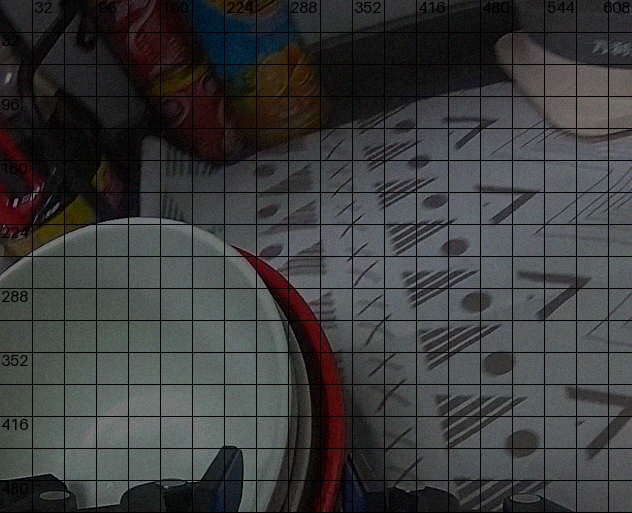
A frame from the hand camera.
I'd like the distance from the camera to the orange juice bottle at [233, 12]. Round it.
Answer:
Close to 14 inches.
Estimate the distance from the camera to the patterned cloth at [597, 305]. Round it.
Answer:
10 inches, roughly.
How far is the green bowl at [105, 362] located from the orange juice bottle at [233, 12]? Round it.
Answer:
approx 11 inches
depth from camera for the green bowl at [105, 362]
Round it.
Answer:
Estimated at 8 inches.
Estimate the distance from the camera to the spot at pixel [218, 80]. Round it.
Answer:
I'd estimate 16 inches.
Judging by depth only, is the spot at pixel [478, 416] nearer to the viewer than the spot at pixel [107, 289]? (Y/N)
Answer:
N
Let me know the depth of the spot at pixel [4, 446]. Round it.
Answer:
Somewhere near 7 inches.
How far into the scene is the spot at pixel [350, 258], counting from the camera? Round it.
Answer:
14 inches or so.
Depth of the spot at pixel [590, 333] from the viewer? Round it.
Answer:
Its depth is about 10 inches.
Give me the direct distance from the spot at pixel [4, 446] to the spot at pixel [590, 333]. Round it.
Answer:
Straight line: 11 inches.
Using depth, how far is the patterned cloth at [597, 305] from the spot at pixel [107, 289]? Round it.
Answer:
It's about 10 inches.
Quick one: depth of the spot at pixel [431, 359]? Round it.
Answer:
11 inches, roughly.
